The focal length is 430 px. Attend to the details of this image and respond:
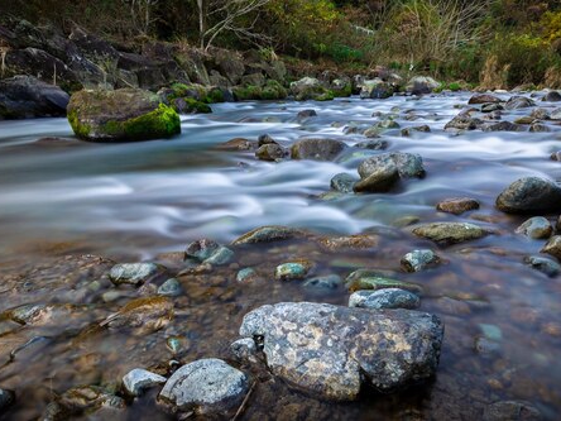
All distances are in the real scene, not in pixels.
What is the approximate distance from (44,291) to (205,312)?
2.79 ft

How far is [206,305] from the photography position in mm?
1997

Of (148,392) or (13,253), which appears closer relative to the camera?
(148,392)

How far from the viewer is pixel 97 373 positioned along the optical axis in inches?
60.7

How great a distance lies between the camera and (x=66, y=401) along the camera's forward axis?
1407 millimetres

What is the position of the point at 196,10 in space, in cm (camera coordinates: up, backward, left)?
(703, -1520, 296)

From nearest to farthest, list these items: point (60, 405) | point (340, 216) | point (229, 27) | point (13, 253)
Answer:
1. point (60, 405)
2. point (13, 253)
3. point (340, 216)
4. point (229, 27)

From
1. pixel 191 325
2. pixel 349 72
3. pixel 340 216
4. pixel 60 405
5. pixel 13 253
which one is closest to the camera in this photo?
pixel 60 405

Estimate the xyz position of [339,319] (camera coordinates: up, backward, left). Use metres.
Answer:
(-0.38, -1.51, -0.21)

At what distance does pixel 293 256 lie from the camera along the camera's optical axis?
8.33ft

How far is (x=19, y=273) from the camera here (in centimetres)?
234

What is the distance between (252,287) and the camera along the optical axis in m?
2.15

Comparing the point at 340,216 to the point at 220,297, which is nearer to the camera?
the point at 220,297

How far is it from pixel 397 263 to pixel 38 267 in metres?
2.00

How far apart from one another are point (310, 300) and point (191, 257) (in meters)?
0.84

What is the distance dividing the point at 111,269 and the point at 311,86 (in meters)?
12.9

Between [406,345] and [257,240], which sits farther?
[257,240]

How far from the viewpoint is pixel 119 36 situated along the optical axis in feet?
43.9

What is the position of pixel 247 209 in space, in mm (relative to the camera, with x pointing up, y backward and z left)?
(11, -3620, 281)

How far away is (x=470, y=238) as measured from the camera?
8.49 feet

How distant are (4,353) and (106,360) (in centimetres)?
41

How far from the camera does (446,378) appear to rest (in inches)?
57.3

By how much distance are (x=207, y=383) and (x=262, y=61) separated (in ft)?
51.8
